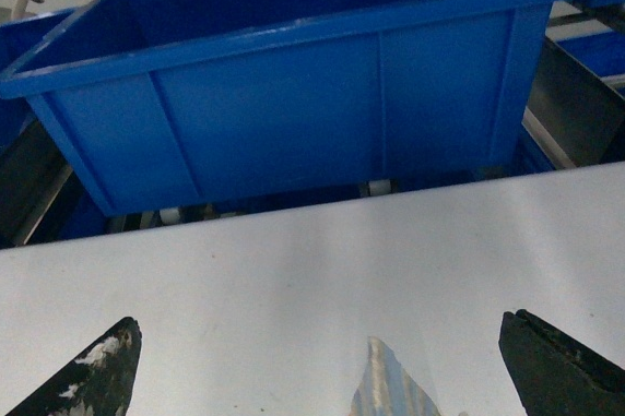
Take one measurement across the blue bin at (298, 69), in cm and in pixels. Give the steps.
True size ~ 43.1 cm
Endpoints: (31, 105), (541, 38)
Size in pixels = sqrt((541 - 31)**2 + (105 - 38)**2) = 514 px
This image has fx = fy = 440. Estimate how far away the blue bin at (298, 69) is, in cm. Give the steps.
Depth = focal length * true size / size in pixels = 440 * 43.1 / 514 = 36.9 cm
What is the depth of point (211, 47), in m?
0.338
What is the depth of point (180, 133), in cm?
40.6
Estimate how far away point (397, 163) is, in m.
0.432
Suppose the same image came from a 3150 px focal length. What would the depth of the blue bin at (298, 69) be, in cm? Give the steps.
Depth = focal length * true size / size in pixels = 3150 * 43.1 / 514 = 264.1 cm
